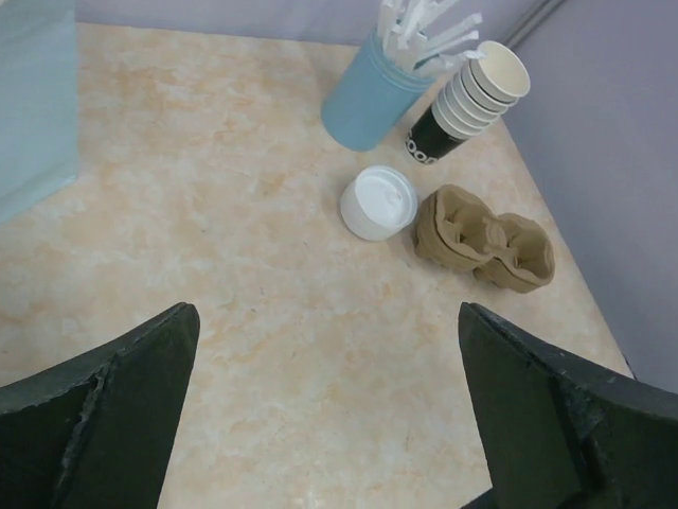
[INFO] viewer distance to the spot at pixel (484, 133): 87.2 cm
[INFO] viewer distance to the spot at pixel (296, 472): 47.4 cm
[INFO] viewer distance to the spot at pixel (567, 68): 87.0 cm
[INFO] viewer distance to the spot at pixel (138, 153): 53.0 cm
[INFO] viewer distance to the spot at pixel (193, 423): 44.6 cm
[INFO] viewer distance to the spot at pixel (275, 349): 51.6 cm
